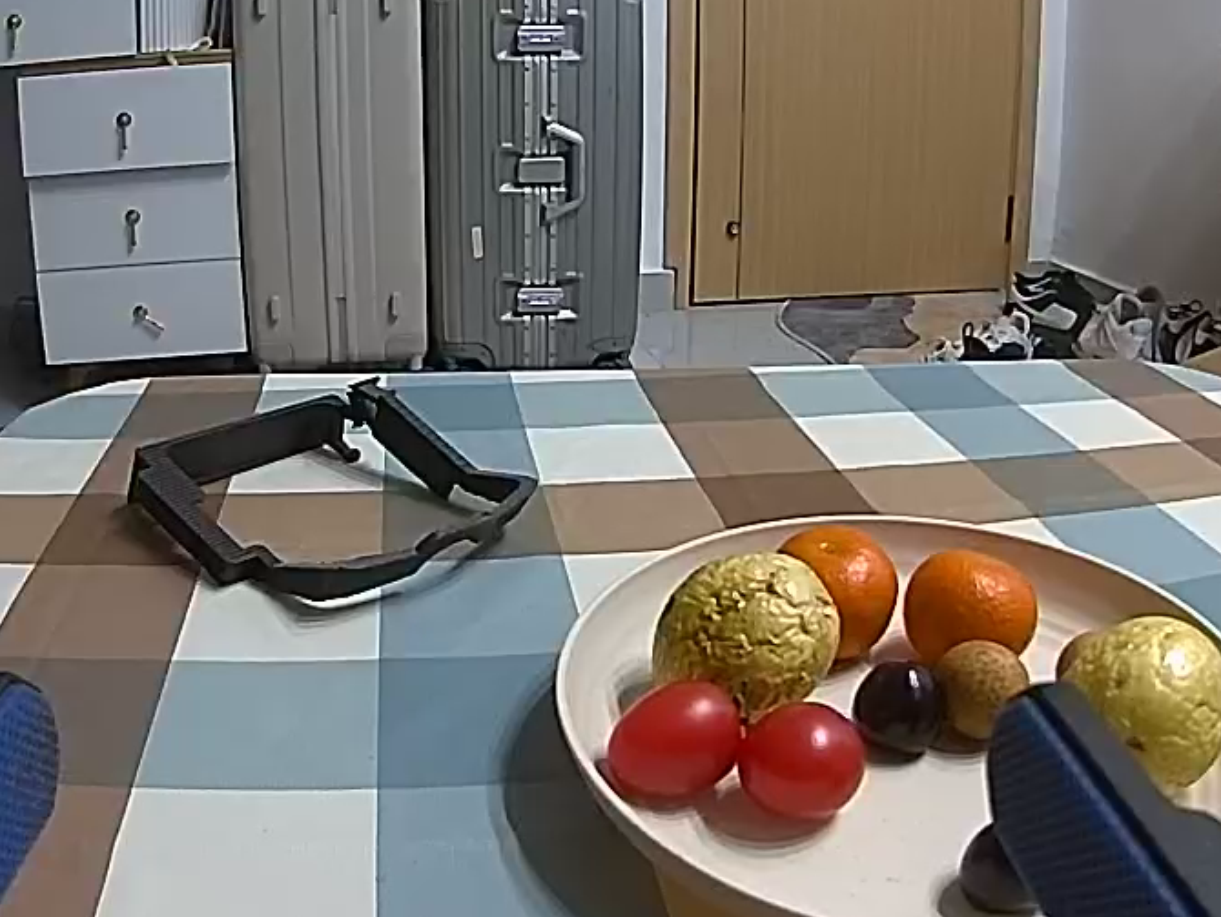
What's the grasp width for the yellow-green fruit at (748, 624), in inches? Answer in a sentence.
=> It's about 2.1 inches across.
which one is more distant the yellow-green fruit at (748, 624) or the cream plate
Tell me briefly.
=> Probably the yellow-green fruit.
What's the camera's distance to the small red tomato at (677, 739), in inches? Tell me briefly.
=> 11.7 inches from the camera.
